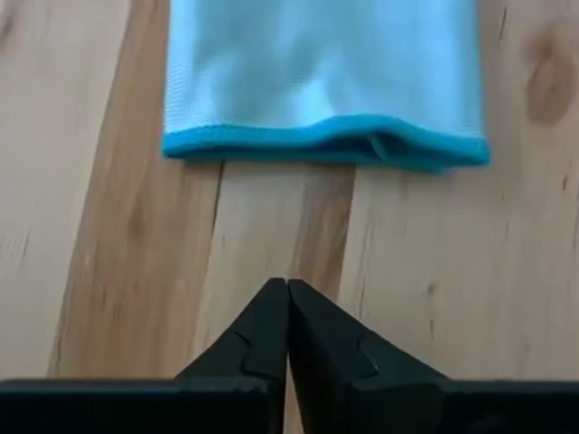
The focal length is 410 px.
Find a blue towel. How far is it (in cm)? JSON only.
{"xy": [312, 80], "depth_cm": 13.0}
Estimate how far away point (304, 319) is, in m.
0.082
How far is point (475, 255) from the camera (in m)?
0.135
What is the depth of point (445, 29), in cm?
13.4
